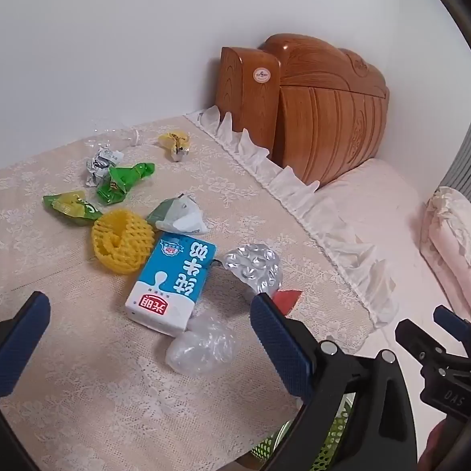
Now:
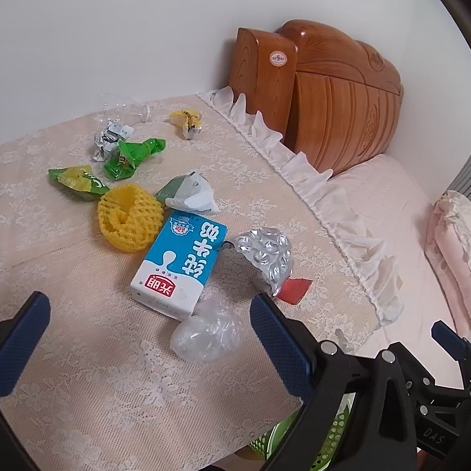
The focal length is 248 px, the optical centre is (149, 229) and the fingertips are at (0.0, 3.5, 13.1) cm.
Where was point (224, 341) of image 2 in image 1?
[217, 353]
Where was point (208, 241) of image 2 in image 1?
[197, 261]
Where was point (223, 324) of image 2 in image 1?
[215, 338]
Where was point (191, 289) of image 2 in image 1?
[183, 307]
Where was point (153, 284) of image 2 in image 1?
[146, 303]
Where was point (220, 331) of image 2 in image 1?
[212, 345]
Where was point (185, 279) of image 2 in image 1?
[176, 297]
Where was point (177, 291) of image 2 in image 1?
[170, 309]
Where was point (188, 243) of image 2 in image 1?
[178, 263]
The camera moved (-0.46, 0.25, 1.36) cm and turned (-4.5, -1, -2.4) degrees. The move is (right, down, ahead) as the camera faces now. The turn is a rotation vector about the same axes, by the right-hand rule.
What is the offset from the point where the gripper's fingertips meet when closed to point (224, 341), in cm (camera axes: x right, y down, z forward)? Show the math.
Same point in image 1: (217, 353)
Lens distortion: significant, but it mostly cancels in the depth
With the camera's turn undone = (217, 353) rotated by (4.5, 1, 2.4) degrees = (214, 333)
Parallax in x = 214 − 224 = -10 px
Pixels from centre = 214 − 149 = 65 px
Depth = (focal length × move right − pixels from centre × move ahead) ÷ parallax = (248 × (-0.46) − 65 × 1.36) ÷ (-10) = (-114.08 − 88.4) ÷ (-10) = -202.48 ÷ (-10) = 20.2 cm
Right of the camera ≈ 6.8 cm
Down from the camera ≈ 10.1 cm
Offset = (right, down, depth) − fingertips = (6.8, 10.1, 20.2) − (0.0, 3.5, 13.1) = (6.8, 6.6, 7.1) cm
Between the fingers? no
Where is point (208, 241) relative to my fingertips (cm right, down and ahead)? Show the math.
Same point in image 1: (197, 261)
Lens distortion: small
With the camera's turn undone = (197, 261) rotated by (4.5, 1, 2.4) degrees = (200, 243)
Parallax in x = 200 − 208 = -8 px, too small to triangulate
Depth ≈ 24.6 cm
Right of the camera = (x − centre x) × depth ÷ focal length = (208 − 149) × 24.6 ÷ 248 = 5.9 cm
Down from the camera = (y − centre y) × depth ÷ focal length = (241 − 229) × 24.6 ÷ 248 = 1.2 cm
Offset = (right, down, depth) − fingertips = (5.9, 1.2, 24.6) − (0.0, 3.5, 13.1) = (5.9, -2.3, 11.5) cm
Between the fingers? no
